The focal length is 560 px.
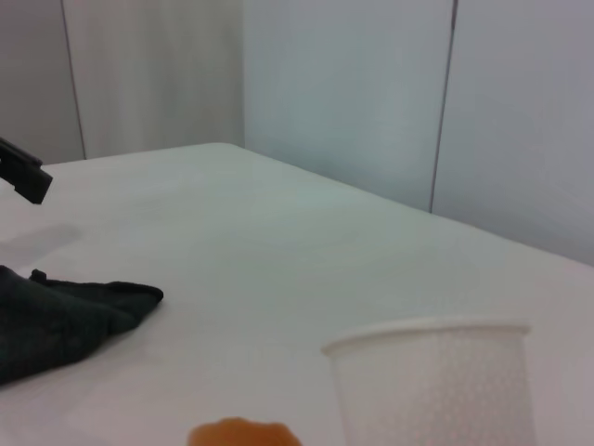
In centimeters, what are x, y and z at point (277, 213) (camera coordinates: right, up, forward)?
(-2.6, 1.2, 57.7)

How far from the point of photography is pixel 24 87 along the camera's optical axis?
131.5 centimetres

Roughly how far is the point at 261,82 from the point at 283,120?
2.89 inches

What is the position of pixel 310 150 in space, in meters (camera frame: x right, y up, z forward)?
(0.010, 0.102, 0.770)

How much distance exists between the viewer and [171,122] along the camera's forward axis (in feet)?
3.631

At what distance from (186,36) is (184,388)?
0.834 metres

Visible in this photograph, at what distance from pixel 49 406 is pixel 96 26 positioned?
1.162m

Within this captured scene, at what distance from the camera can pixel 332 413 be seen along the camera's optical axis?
28.7cm

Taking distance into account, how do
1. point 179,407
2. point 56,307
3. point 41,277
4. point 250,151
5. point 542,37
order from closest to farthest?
point 179,407 → point 56,307 → point 41,277 → point 542,37 → point 250,151

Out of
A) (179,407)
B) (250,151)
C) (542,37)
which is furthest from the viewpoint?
(250,151)

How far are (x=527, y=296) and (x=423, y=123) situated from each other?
252 millimetres

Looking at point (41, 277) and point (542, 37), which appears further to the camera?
point (542, 37)

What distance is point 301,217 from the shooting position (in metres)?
0.566

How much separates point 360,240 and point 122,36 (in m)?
0.896

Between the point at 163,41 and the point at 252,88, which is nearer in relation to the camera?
the point at 252,88

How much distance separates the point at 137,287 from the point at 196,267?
74mm

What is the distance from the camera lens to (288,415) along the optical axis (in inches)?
11.18

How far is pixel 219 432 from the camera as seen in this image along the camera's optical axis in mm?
271

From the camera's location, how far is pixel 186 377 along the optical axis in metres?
0.313

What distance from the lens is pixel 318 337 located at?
35.5 cm

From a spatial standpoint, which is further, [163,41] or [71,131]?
[71,131]

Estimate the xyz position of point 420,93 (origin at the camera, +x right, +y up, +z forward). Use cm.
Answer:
(12.6, 14.0, 60.2)

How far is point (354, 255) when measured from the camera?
0.481 m
